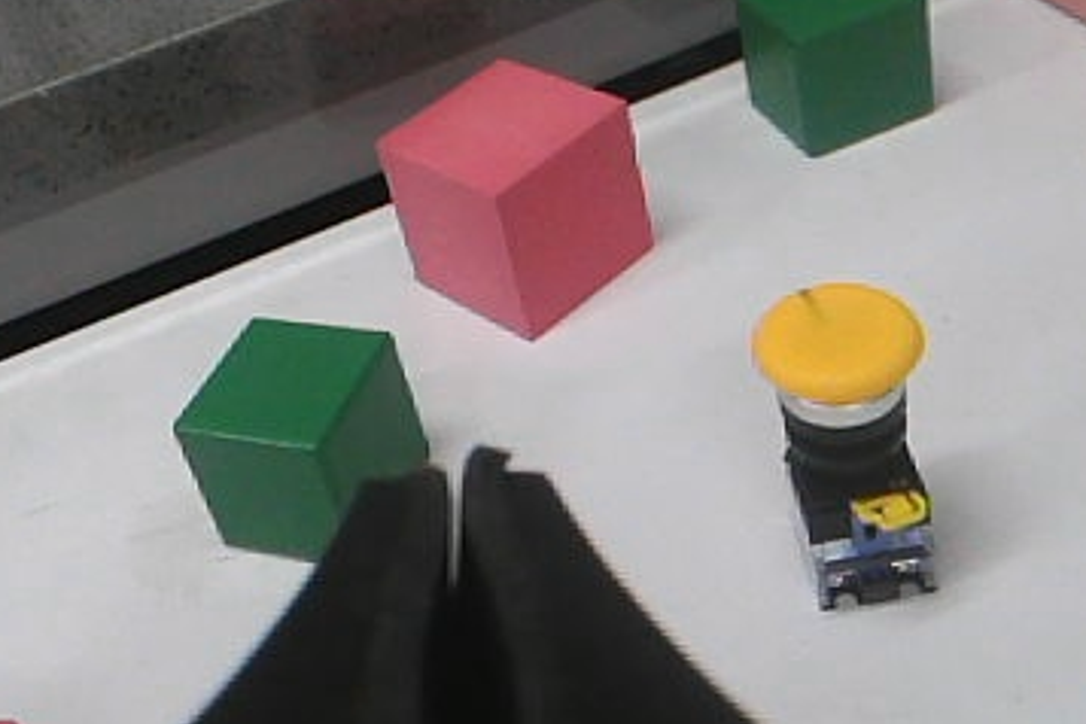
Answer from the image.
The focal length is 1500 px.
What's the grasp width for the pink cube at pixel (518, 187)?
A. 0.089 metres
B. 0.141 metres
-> A
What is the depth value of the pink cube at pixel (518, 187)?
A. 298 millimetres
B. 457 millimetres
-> B
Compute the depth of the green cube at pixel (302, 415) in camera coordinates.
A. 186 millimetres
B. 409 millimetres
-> B
